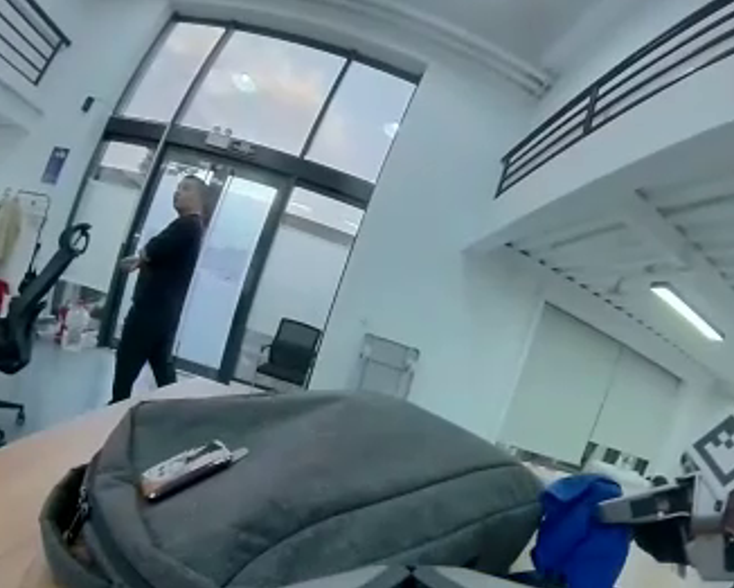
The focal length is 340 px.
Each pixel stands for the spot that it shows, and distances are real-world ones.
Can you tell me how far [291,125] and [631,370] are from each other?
5.711m

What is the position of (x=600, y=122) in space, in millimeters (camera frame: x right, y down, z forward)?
(1660, -1391, 2233)

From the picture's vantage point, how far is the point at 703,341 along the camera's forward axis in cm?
342.0

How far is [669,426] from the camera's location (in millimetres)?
4093

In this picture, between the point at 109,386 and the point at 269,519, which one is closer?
the point at 269,519

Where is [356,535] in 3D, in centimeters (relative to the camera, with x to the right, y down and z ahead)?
(-0.9, 14.3, 17.1)

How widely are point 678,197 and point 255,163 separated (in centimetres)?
410.3

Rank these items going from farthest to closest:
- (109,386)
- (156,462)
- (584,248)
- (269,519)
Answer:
(584,248), (109,386), (156,462), (269,519)

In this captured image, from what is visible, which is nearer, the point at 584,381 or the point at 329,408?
the point at 329,408

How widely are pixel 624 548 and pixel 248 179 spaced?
4.528 m

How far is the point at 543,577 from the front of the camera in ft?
0.861

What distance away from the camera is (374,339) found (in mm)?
3677

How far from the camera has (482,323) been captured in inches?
152.28

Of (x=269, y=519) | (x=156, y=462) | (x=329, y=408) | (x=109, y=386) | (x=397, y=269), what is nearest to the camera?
(x=269, y=519)

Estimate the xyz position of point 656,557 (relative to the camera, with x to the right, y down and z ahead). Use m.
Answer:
(0.323, 0.270, 0.219)

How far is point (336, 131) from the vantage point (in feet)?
13.954

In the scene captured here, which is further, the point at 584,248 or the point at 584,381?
the point at 584,381

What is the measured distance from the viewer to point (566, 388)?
399.1 cm

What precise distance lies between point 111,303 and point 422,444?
461.8 centimetres

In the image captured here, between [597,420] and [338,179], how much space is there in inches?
187.23

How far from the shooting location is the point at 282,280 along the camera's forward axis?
400.6 centimetres

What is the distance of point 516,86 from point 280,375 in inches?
184.74

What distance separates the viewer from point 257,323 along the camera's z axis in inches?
154.13
